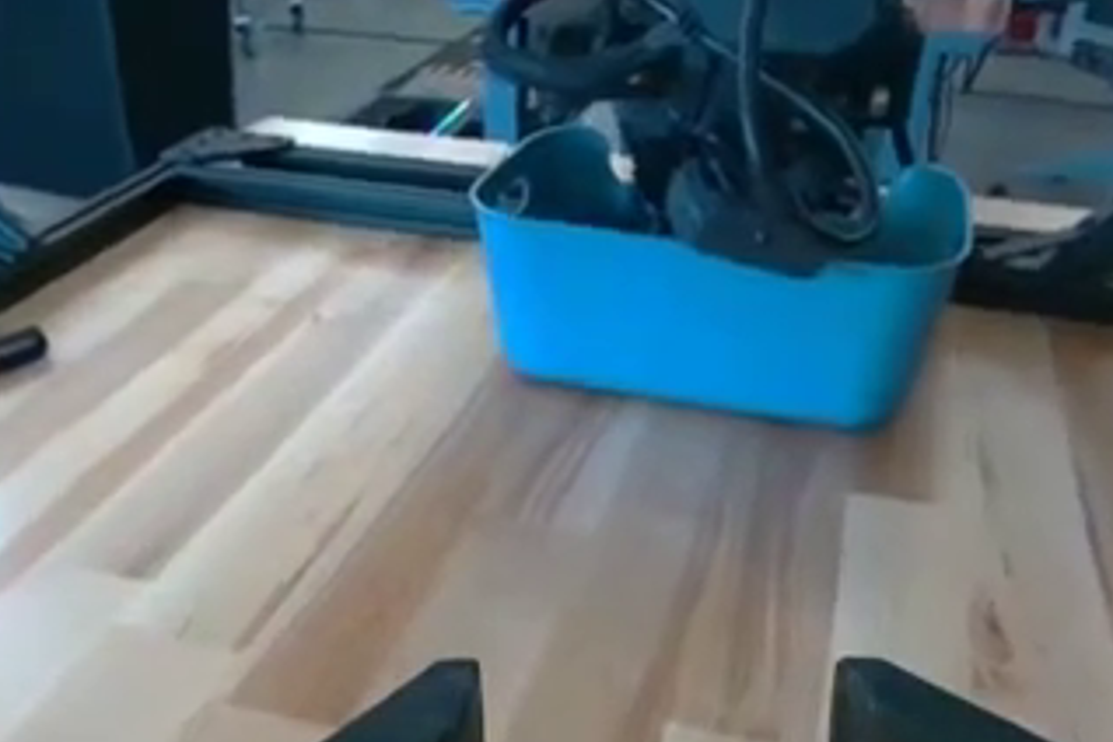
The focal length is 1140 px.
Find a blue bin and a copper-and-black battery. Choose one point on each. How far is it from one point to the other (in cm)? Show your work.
Blue bin: at (628, 316), depth: about 46.2 cm
Copper-and-black battery: at (8, 351), depth: about 49.4 cm
Gap in the image plane: about 26.9 cm
Depth gap = 49.4 - 46.2 = 3.2 cm
Straight-line distance = sqrt(gap in the image plane^2 + depth gap^2) = sqrt(26.9^2 + 3.2^2) = 27.1 cm
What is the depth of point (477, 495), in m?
0.430
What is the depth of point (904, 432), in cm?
47.8
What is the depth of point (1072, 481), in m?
0.450
